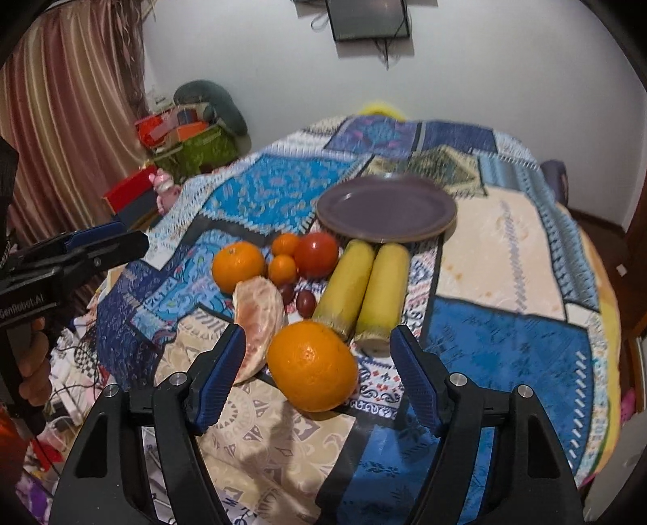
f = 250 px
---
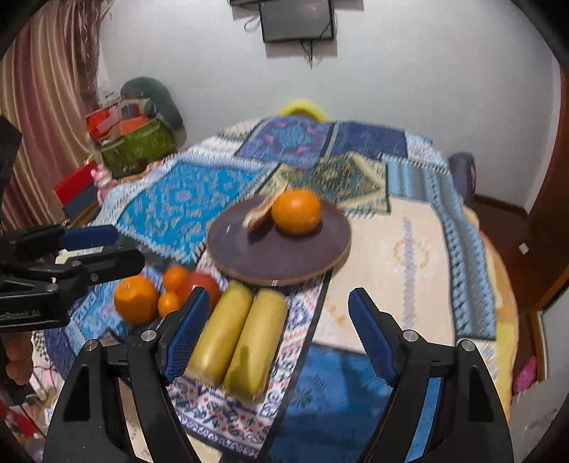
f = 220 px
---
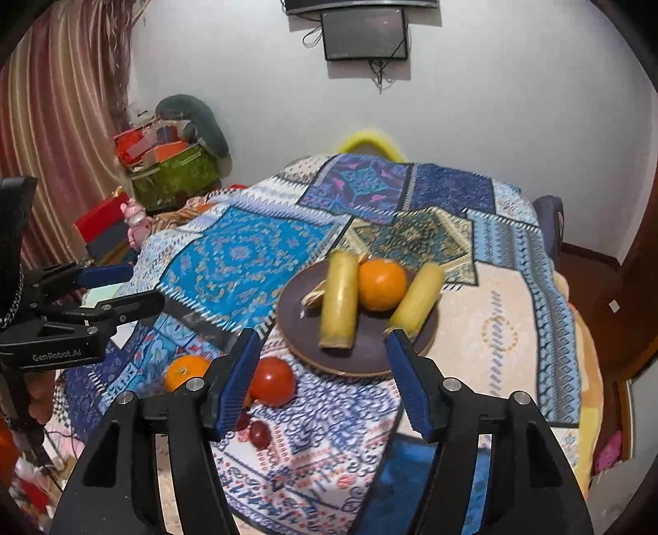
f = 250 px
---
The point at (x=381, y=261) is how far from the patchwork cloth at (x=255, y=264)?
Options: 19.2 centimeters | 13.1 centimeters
19.2 centimeters
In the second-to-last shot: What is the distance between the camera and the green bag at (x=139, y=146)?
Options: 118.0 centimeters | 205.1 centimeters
118.0 centimeters
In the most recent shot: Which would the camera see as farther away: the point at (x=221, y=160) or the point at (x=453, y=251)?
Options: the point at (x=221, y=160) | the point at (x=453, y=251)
the point at (x=221, y=160)
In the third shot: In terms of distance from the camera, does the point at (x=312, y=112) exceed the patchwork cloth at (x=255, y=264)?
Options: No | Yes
Yes
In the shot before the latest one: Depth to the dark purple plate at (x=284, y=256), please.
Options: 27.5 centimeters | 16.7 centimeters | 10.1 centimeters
27.5 centimeters
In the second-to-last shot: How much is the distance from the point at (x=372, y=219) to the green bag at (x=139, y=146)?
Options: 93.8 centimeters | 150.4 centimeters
150.4 centimeters
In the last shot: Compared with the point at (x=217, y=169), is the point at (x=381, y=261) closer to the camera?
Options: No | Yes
Yes
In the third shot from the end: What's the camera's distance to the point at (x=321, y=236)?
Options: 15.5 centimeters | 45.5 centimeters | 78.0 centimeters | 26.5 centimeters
26.5 centimeters
